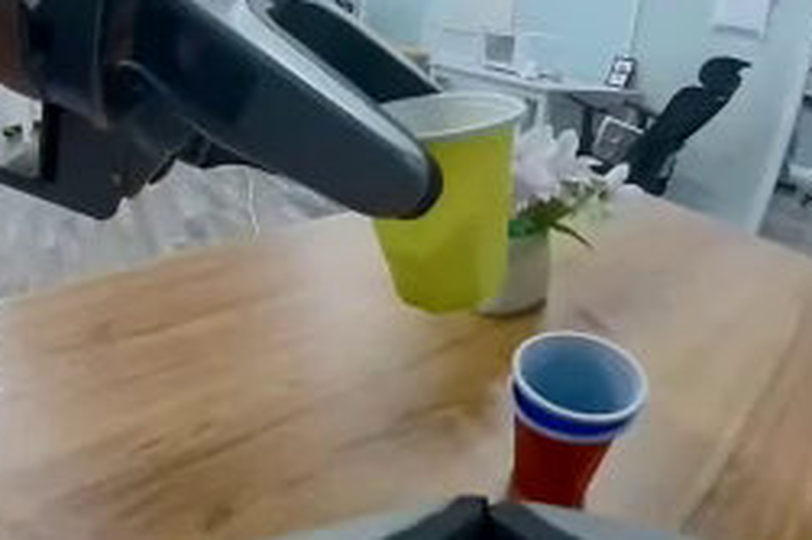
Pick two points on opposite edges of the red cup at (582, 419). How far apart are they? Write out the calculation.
Physical size: about 6.3 cm
Edges: (514, 418), (634, 421)
Size in the image = sqrt((634 - 514)^2 + (421 - 418)^2) = 120 px
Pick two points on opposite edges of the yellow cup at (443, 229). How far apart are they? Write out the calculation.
Physical size: about 9.2 cm
Edges: (434, 311), (458, 95)
Size in the image = sqrt((458 - 434)^2 + (311 - 95)^2) = 217 px
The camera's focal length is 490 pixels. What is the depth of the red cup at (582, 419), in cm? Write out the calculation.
Distance = focal length * physical size / size in the image = 490 * 6.3 / 120 = 25.7 cm
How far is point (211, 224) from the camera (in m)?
2.27
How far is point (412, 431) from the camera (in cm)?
33.3
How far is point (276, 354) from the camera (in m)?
0.39
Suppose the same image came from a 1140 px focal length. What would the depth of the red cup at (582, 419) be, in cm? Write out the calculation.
Distance = focal length * physical size / size in the image = 1140 * 6.3 / 120 = 59.9 cm
